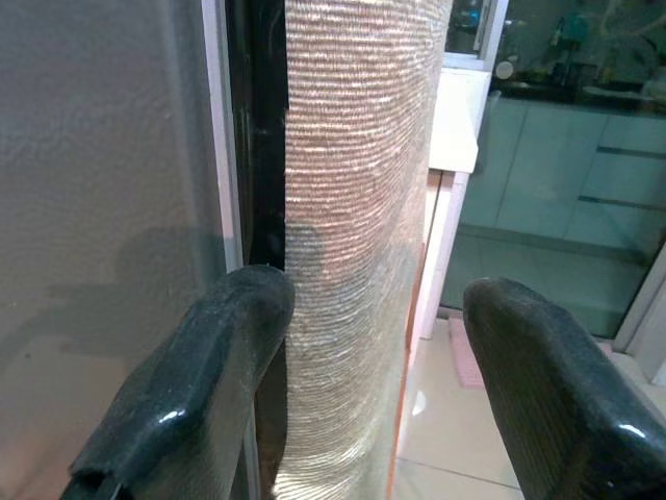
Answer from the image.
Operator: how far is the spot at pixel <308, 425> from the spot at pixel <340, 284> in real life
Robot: ~2 inches
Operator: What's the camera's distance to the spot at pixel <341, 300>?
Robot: ~5 inches
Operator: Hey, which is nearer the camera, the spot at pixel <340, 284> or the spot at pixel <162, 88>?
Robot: The spot at pixel <162, 88>
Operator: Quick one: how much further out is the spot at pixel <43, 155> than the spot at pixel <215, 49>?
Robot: ~1 inch
